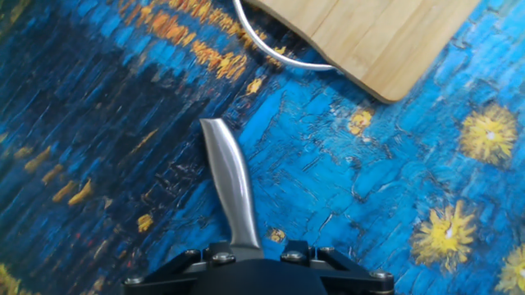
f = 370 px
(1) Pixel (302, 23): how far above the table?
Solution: 1.6 cm
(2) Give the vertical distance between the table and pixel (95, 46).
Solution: 0.0 cm
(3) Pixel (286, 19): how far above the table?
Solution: 1.6 cm
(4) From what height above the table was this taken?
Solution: 33.0 cm
